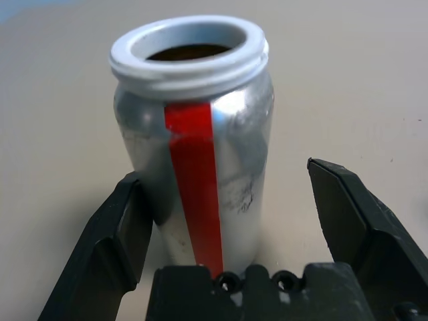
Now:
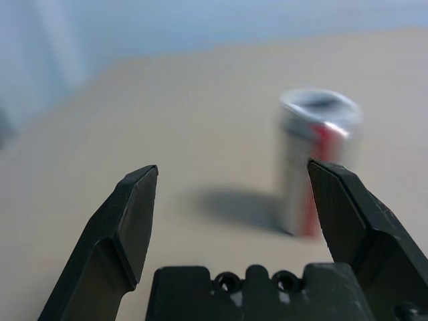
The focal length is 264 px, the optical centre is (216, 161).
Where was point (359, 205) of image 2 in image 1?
on the gripper
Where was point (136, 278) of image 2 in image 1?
on the gripper
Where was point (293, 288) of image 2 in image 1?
on the gripper
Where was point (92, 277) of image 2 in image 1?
on the gripper
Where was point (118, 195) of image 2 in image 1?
on the gripper
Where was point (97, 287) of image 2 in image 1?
on the gripper
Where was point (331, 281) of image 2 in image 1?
on the gripper
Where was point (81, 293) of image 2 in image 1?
on the gripper
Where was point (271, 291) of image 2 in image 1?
on the gripper
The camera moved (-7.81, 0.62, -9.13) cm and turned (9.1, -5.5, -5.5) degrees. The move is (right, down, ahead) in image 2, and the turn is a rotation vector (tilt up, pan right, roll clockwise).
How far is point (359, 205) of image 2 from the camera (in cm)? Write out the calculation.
In image 1: it moves with the camera, so can't triangulate
Depth ≈ 8.2 cm
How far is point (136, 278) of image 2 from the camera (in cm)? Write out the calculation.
In image 1: it moves with the camera, so can't triangulate
Depth ≈ 8.6 cm
